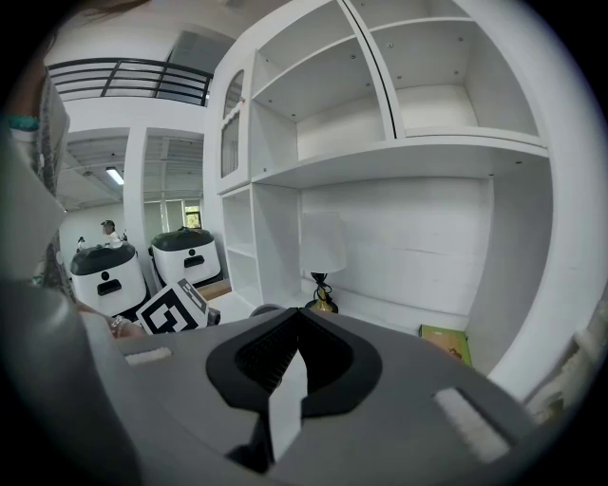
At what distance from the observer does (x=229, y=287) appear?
91.1 centimetres

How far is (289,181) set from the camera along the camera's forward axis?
461mm

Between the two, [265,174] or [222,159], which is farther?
[222,159]

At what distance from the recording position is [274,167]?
1.634 feet

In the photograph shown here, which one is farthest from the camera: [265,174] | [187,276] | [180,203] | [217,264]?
[180,203]

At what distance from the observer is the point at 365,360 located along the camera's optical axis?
4.5 cm

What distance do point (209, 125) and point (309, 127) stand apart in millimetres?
1677

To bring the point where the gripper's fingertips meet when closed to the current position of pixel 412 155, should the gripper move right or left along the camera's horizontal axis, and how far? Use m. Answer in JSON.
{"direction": "right", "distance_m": 0.208}

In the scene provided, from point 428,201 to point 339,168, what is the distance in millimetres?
292

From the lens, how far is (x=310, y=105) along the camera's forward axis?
1.433 feet

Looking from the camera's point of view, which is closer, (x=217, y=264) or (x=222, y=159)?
(x=222, y=159)

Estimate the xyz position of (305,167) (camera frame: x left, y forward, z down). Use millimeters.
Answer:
(-5, 317, -167)

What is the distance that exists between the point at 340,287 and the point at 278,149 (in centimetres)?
61.1

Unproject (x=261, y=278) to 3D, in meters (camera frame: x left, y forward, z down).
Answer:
(0.149, 0.498, 0.144)

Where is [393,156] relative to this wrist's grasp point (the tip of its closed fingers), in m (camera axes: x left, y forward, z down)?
(-0.177, 0.115, -0.208)

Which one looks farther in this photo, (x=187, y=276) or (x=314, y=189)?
(x=187, y=276)

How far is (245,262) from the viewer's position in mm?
717

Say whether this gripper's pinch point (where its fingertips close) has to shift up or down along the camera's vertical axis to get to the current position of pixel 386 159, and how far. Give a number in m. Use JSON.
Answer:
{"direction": "up", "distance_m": 0.213}

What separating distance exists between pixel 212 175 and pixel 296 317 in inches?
65.96

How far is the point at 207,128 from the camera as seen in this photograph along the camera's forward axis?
135.1cm

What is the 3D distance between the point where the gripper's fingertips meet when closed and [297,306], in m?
0.519

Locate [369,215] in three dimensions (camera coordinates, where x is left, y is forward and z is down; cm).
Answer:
(-22.7, 46.8, -7.9)

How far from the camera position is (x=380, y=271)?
1.539 ft

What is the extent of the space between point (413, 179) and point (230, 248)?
2.468 ft

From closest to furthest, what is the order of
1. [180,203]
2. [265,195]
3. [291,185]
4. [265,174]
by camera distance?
[265,174] < [265,195] < [291,185] < [180,203]

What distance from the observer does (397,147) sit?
0.608ft

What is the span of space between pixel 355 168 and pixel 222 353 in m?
0.386
